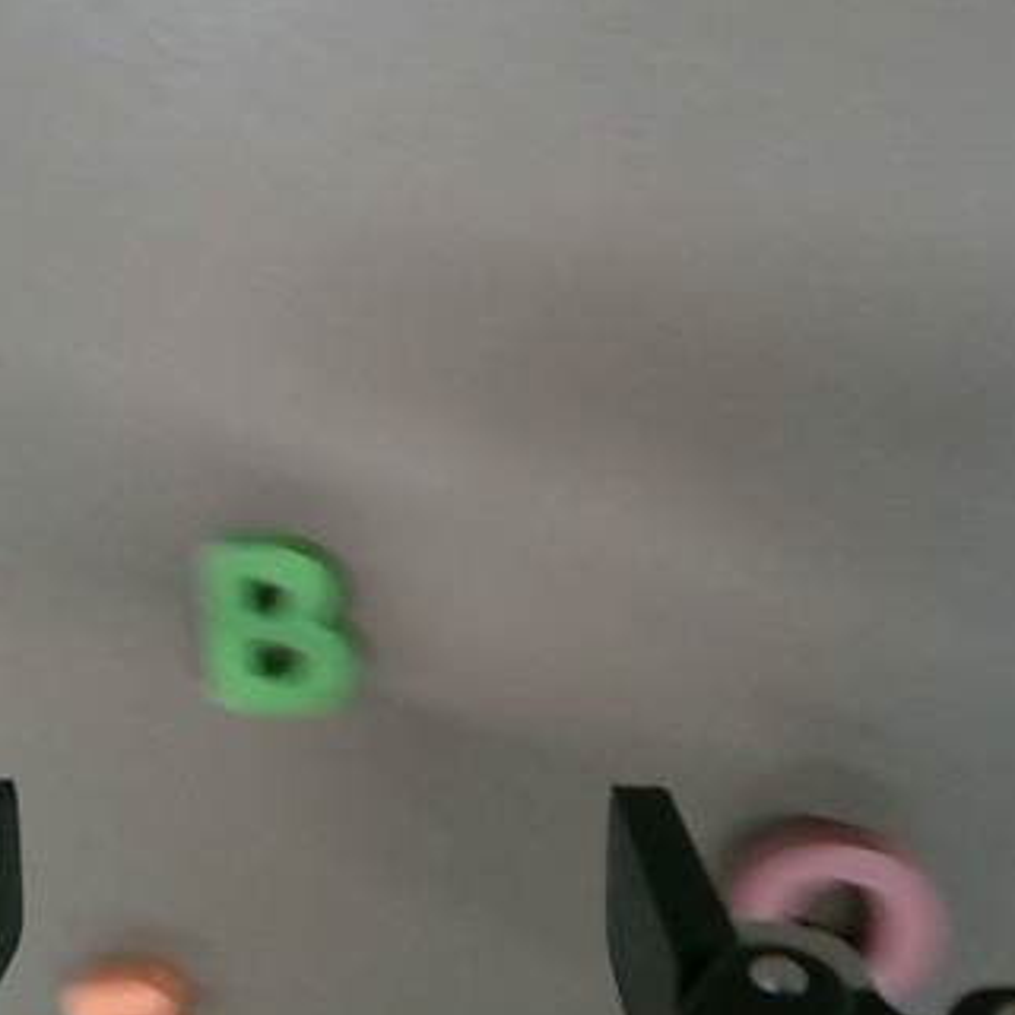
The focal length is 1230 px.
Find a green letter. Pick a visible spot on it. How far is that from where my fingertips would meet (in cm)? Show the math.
Where the fingertips would meet: at (310, 871), depth ≈ 16.4 cm
Green letter: at (274, 639), depth ≈ 21.7 cm
Ahead = object depth - fingertip depth = 21.7 - 16.4 = 5.3 cm
Right of the fingertips ≈ -1.0 cm
Down from the fingertips ≈ -2.1 cm
Straight-line distance = sqrt(ahead^2 + right^2 + down^2) = sqrt(5.3^2 + (-1.0)^2 + (-2.1)^2) = 5.8 cm
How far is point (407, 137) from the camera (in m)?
0.20
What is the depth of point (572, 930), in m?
0.23
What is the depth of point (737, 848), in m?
0.22
